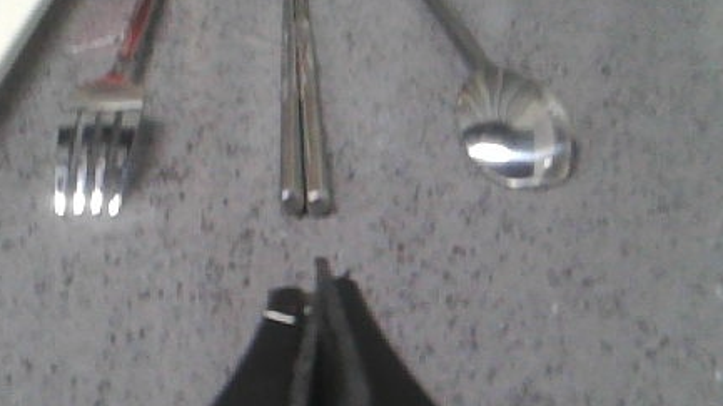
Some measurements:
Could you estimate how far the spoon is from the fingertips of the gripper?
around 16.9 cm
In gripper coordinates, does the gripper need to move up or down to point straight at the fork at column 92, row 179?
down
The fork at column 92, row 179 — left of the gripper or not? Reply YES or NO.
YES
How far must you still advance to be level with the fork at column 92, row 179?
around 11.6 cm
